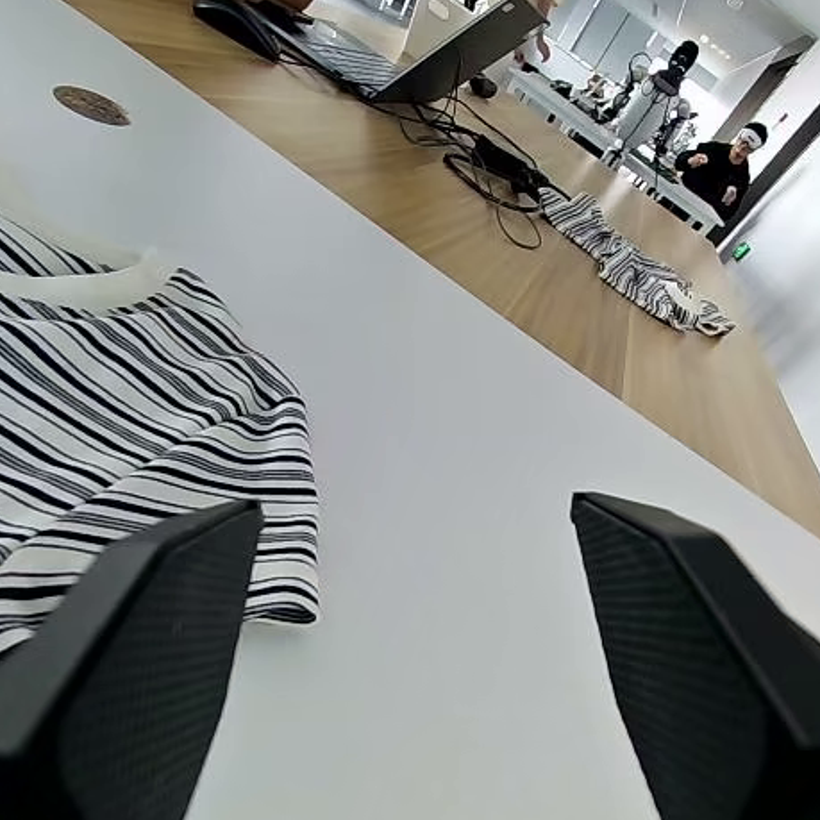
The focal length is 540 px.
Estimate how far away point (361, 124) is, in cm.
65.8
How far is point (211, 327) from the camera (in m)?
0.26
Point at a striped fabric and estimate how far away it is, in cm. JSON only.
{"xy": [640, 277], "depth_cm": 79.2}
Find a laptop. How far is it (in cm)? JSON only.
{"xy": [342, 58], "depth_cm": 75.7}
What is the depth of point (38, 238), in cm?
24.2
